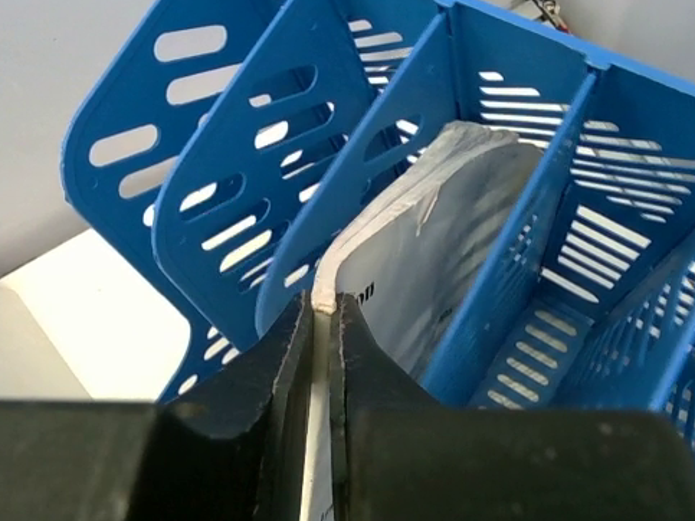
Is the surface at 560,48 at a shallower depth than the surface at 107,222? Yes.
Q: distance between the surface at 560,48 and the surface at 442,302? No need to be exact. 10 cm.
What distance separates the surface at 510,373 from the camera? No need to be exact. 40 cm.
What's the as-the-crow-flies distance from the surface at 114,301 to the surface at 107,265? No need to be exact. 4 cm.
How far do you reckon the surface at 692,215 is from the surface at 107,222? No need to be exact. 23 cm.
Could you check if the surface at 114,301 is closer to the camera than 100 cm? Yes.
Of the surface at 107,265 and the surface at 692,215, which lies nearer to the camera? The surface at 692,215.
